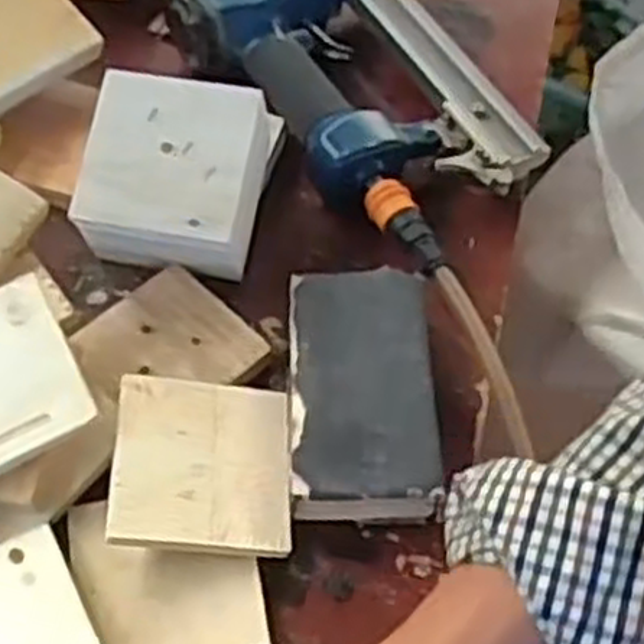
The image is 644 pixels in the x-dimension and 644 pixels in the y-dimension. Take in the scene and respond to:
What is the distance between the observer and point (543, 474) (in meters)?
0.41

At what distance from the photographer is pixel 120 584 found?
506 millimetres

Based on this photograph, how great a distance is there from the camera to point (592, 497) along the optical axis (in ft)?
1.29

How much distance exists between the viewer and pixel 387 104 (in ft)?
2.33

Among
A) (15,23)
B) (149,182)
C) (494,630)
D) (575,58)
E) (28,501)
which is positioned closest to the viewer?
(494,630)

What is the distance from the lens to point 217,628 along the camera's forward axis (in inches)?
19.61

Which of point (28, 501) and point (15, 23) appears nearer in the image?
point (28, 501)

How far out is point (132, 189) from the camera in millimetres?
559

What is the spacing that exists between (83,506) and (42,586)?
0.168 feet

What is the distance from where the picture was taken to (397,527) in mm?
540

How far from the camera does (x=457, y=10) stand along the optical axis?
75.6 centimetres

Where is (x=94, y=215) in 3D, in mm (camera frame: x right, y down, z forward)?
(-122, -57, 557)

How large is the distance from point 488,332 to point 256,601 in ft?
0.67

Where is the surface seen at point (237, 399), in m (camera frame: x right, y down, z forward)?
(-0.045, 0.041, 0.555)

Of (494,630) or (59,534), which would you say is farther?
(59,534)

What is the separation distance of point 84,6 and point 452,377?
359 mm

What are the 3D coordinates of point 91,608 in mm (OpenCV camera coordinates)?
(-108, 135, 491)

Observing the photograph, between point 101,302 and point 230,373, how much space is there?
9.9cm

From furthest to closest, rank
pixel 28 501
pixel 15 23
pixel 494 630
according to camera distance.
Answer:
pixel 15 23 → pixel 28 501 → pixel 494 630

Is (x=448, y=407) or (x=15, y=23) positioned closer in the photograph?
(x=448, y=407)

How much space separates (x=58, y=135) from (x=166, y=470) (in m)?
0.25

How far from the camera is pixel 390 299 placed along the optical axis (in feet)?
1.92

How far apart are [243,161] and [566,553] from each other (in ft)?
0.90
